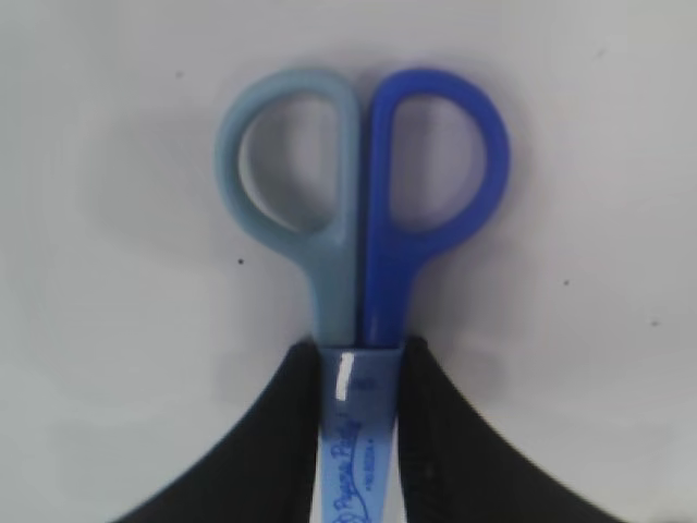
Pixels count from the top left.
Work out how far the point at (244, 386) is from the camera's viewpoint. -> approx. 12.2 cm
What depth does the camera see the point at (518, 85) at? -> approx. 9.4 cm
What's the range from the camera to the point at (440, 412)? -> approx. 8.9 cm
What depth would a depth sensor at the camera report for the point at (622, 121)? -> approx. 9.6 cm
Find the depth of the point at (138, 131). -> approx. 10.0 cm
